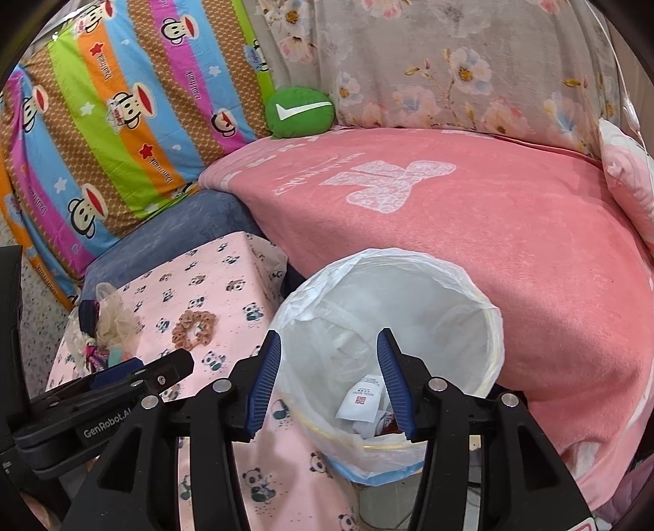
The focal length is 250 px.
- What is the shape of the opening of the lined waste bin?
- Roughly circular
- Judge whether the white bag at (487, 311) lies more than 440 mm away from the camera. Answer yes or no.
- No.
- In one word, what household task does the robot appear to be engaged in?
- Tidying
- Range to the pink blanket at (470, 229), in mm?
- 313 mm.
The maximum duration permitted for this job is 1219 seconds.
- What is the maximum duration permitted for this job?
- The maximum permitted duration is 1219 seconds.
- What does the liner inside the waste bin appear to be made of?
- The liner appears to be made of thin, translucent plastic.
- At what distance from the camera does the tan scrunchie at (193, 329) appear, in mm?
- 334 mm.
